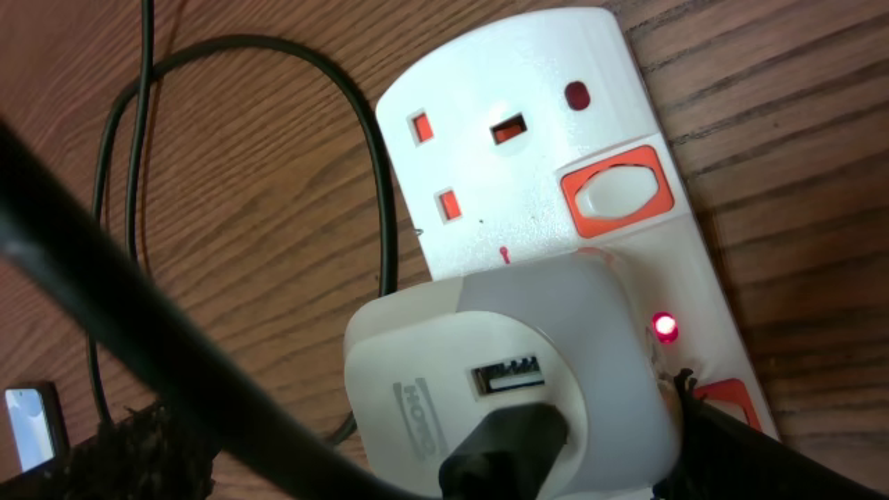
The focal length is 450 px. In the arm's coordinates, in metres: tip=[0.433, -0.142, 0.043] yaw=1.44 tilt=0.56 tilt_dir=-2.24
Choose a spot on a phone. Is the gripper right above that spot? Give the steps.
Phone: pixel (32, 400)
Going straight down, the gripper lands at: (439, 413)
Error right in the picture ≈ -0.363 m
Error up in the picture ≈ -0.113 m (measured parallel to the ground, though from here the point appears above the landing spot)
Picture right, in the arm's axes = (cos(yaw), sin(yaw)) = (cos(1.44), sin(1.44)) = (0.130, 0.991)
Picture up, in the arm's axes = (-sin(yaw), cos(yaw)) = (-0.991, 0.130)
Move = error right × picture right + error up × picture up = -0.363 × (0.130, 0.991) + (-0.113) × (-0.991, 0.130) = (0.065, -0.374) m
Target = tip + move = (0.433, -0.142) + (0.065, -0.374) = (0.498, -0.516) m
Length of the move = √(0.065² + (-0.374)²) = 0.380 m
Lined up (within 0.02 m)? 0.380 ≥ 0.02, so no
